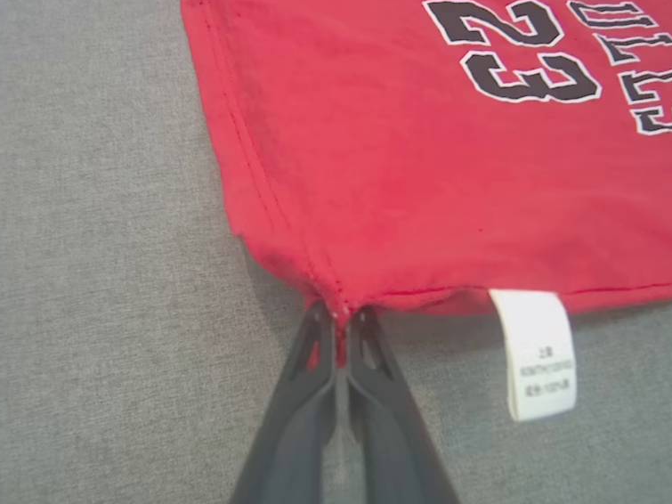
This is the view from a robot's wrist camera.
Q1. Any idea how far the garment located at <402, 165> is from the spot at pixel <221, 75>? Round it.
A1. 0.11 m

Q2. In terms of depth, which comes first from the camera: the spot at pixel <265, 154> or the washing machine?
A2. I'd need a view that shows the washing machine, and this one doesn't.

Q3. Locate the white care label and estimate the distance from the camera (m).
A3. <540, 354>, 0.11 m

